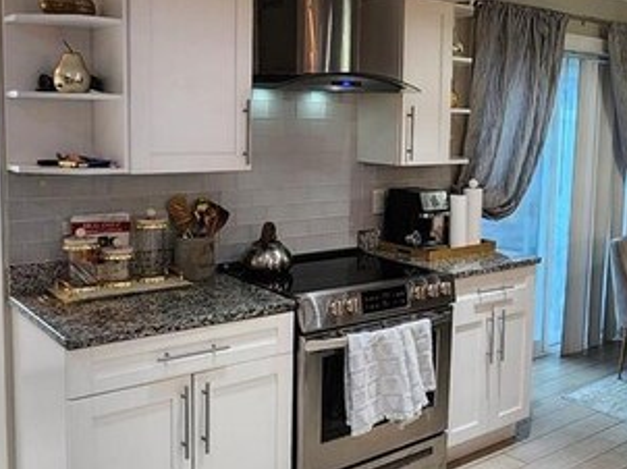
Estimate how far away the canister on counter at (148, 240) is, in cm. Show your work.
Edges: (148, 210), (154, 277)
Real span ≈ 28.7 cm
Span in the image = √((154 − 148)² + (277 − 210)²) = 67 px
Focal length ≈ 730 px
Depth = focal length × real span / span in the image = 730 × 28.7 / 67 = 312.7 cm
